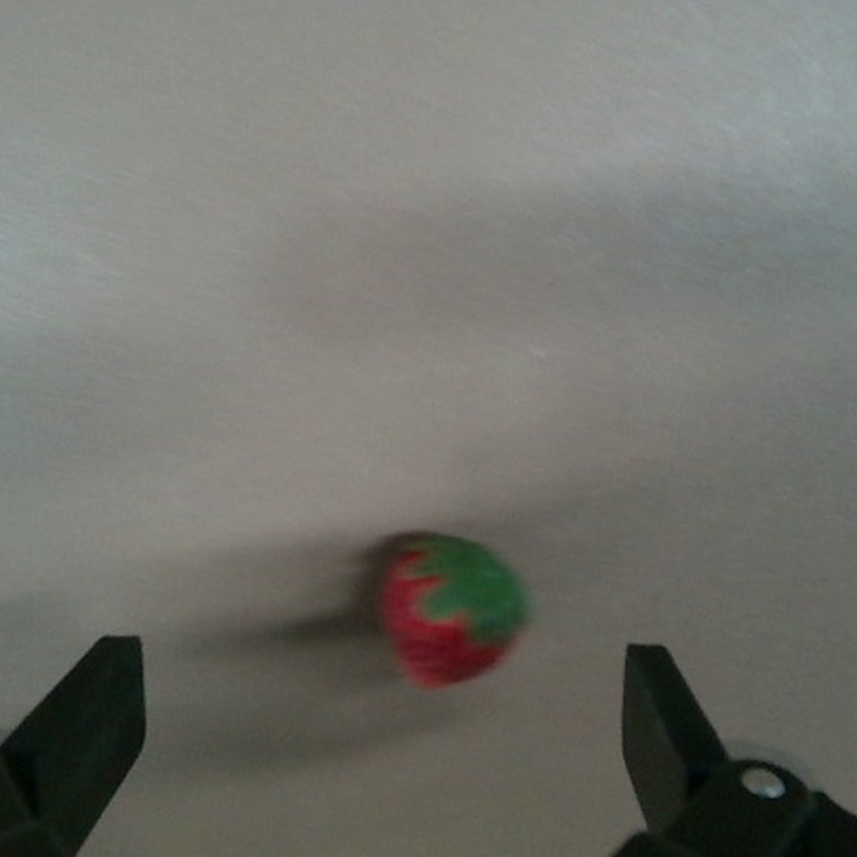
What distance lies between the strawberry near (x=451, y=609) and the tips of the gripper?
Around 2.1 centimetres to the strawberry near (x=451, y=609).
